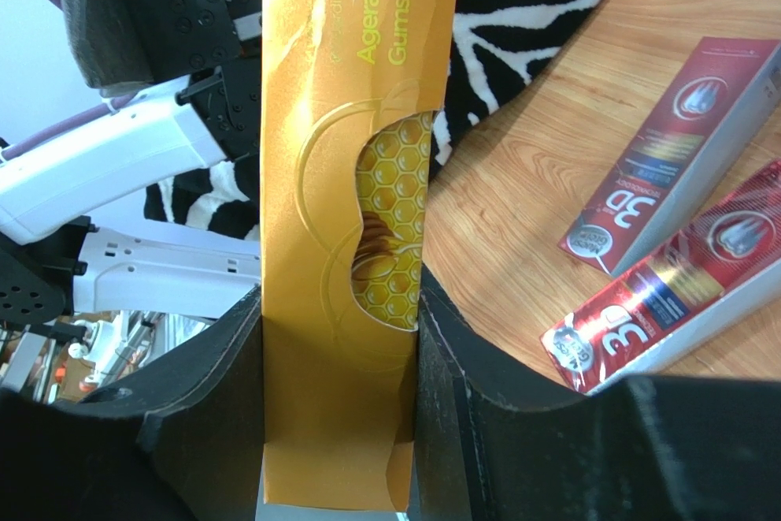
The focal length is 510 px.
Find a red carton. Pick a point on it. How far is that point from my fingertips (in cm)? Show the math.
Where the fingertips would meet: pixel (336, 297), depth ~ 14.9 cm
Red carton: pixel (770, 237), depth ~ 30.1 cm
Forward = object depth - fingertip depth = 30.1 - 14.9 = 15.2 cm
Right of the fingertips ~ 26.0 cm
Down from the fingertips ~ -1.8 cm
Total distance = sqrt(forward**2 + right**2 + down**2) = sqrt(15.2**2 + 26.0**2 + (-1.8)**2) = 30.2 cm
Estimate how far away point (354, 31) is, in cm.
10.2
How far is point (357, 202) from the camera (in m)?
0.110
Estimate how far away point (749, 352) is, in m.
0.318
